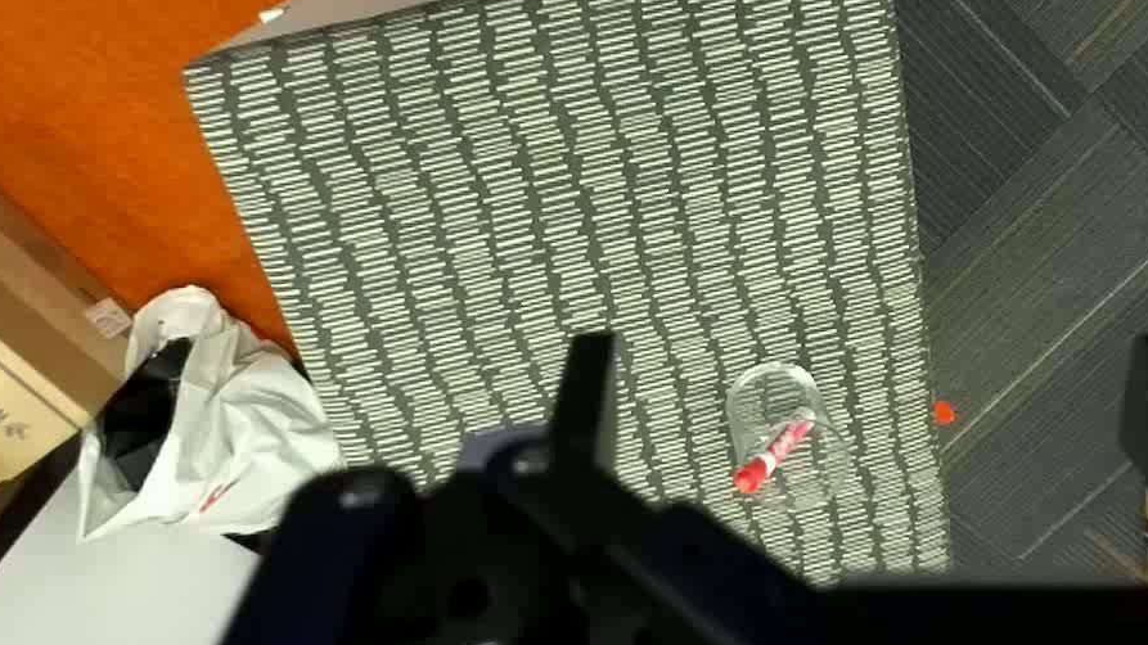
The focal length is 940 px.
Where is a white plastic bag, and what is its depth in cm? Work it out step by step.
Pixel: (251, 445)
Opposite edges: (199, 287), (211, 531)
Apparent size = √((211 - 199)² + (531 - 287)²) = 244 px
Real size ≈ 31.9 cm
Distance = focal length · real size / apparent size = 940 · 31.9 / 244 = 122.9 cm
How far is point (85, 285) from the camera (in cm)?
119.1
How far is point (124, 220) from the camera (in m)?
1.181
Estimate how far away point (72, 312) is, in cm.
115.5
